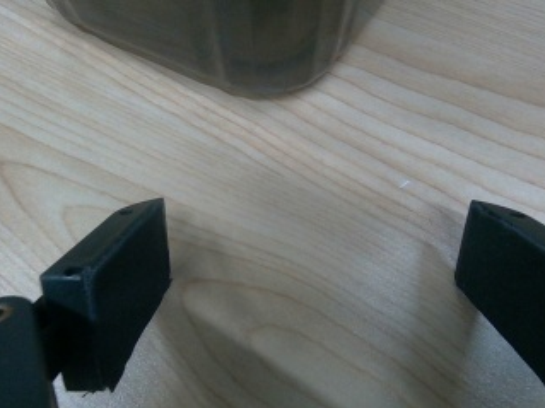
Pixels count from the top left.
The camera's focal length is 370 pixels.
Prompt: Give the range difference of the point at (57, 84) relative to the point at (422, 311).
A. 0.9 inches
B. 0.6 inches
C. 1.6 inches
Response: C

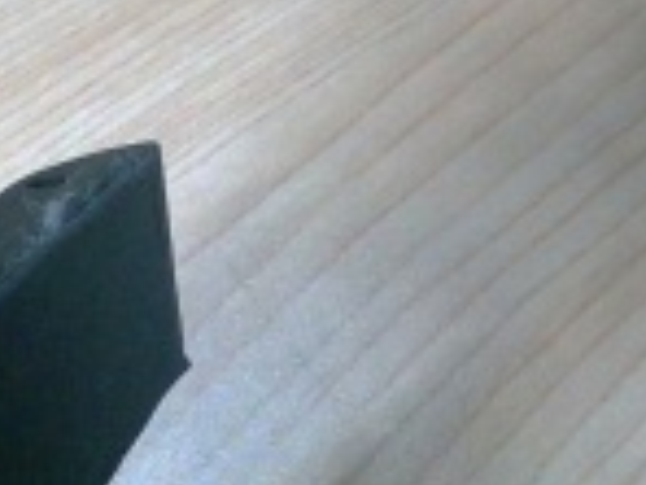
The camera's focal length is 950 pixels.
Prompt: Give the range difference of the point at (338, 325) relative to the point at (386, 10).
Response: -0.8 inches

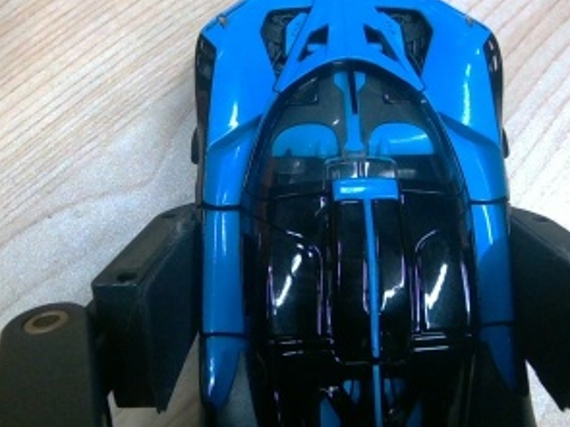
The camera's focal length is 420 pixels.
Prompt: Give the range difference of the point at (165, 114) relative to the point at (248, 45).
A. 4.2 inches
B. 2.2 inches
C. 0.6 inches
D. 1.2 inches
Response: D

